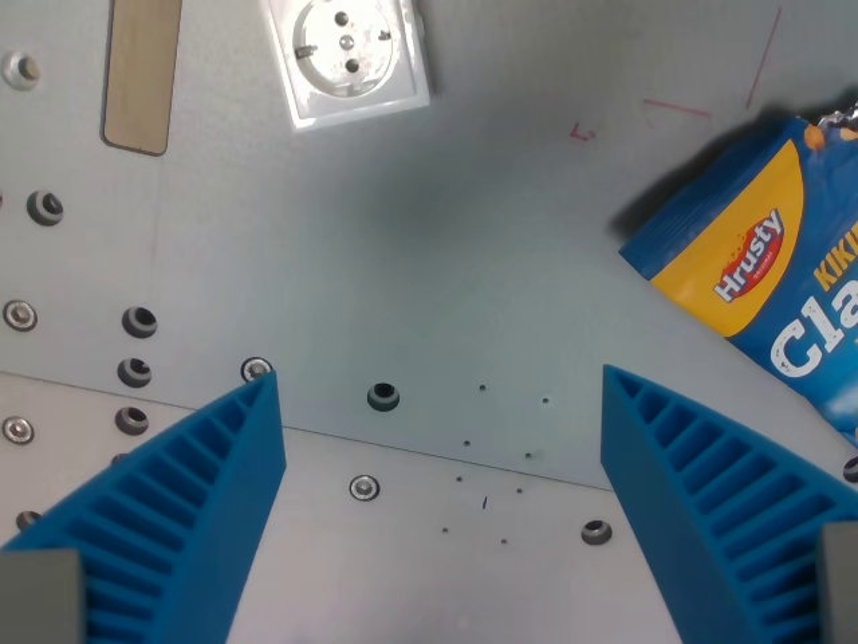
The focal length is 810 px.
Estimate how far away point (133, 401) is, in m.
0.454
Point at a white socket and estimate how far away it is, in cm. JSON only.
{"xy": [347, 52], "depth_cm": 35.0}
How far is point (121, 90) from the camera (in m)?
0.388
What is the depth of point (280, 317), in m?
0.434
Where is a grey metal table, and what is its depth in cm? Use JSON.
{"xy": [443, 228], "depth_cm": 41.6}
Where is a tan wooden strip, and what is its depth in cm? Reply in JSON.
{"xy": [138, 67], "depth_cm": 38.4}
